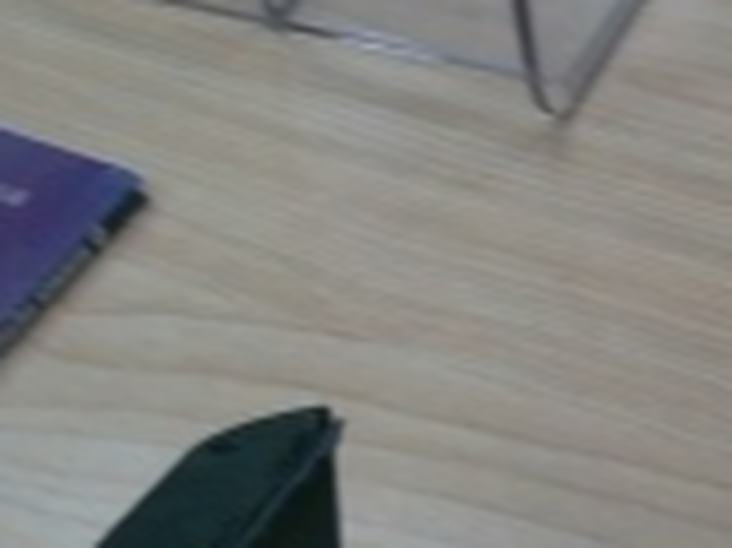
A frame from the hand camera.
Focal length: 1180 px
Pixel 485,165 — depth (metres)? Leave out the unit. 0.251
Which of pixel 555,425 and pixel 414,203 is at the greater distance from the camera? pixel 414,203
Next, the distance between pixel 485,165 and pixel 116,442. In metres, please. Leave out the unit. 0.092
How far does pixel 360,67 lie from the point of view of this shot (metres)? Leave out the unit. 0.282
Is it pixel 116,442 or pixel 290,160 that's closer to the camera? pixel 116,442
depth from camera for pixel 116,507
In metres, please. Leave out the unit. 0.205
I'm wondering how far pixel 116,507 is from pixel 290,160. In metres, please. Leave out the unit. 0.089
